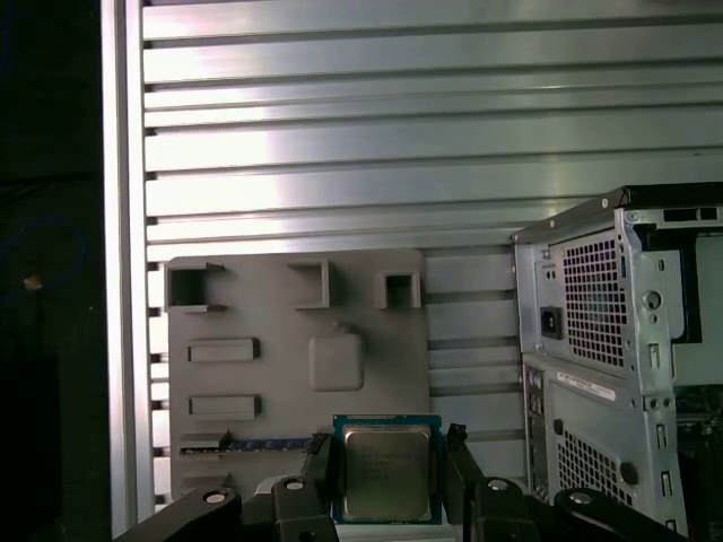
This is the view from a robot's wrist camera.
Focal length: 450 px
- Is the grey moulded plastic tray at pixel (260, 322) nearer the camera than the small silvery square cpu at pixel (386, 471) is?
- no
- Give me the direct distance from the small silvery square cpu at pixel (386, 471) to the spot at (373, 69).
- Around 35.2 cm.
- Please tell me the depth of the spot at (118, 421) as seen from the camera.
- That's 38.3 cm.
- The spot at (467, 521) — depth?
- Around 11.5 cm.
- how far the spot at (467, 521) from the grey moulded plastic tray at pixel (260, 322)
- 28.8 cm
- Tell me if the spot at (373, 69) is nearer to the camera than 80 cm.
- yes
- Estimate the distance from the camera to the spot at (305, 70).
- Estimated at 39.7 cm.
